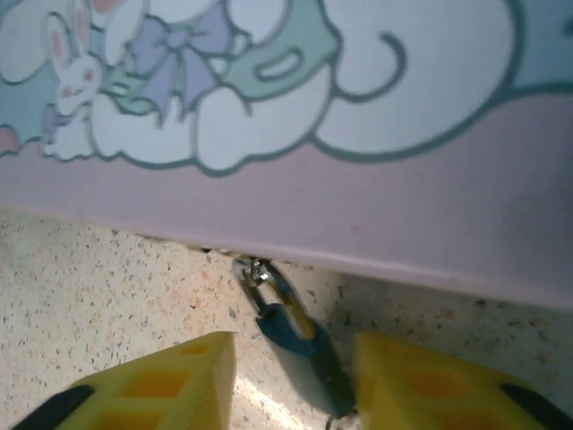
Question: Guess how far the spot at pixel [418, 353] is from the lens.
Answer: about 0.076 metres

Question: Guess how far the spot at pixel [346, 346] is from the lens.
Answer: about 0.107 metres

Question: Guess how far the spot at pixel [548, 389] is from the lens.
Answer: about 0.082 metres

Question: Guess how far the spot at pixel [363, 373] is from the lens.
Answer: about 0.084 metres

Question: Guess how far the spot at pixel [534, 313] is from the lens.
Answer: about 0.085 metres

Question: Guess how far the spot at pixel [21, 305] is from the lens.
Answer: about 0.207 metres

